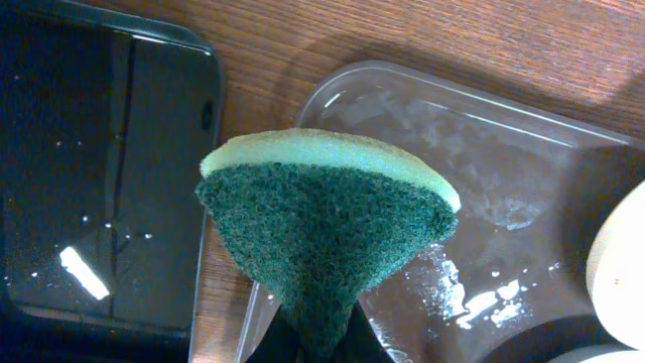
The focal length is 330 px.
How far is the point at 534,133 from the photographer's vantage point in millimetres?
222

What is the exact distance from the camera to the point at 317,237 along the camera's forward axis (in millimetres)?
69

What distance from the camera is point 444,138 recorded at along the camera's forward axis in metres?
0.222

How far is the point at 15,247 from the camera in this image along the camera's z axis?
0.775 ft

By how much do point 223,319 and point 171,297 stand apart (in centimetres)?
4.3

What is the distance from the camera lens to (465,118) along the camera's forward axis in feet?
0.716

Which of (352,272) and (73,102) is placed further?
(73,102)

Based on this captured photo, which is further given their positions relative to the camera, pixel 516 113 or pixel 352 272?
pixel 516 113

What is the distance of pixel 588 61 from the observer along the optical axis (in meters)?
0.211

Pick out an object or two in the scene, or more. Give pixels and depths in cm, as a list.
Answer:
- green sponge (328,222): 6.7 cm
- smaller black glossy tray (101,182): 22.3 cm

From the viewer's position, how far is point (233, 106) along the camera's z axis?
21.3cm

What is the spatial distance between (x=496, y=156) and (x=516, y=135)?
0.062 feet

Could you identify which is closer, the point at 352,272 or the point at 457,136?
the point at 352,272

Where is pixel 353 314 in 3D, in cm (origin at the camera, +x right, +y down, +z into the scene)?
(0.7, 3.0, 7.5)

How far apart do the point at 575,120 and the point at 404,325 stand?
195 mm

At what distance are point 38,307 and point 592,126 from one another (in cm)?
42.4

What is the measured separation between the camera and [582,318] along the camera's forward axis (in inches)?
10.73

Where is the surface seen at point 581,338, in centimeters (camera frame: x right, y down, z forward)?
(22.2, 13.4, 27.9)
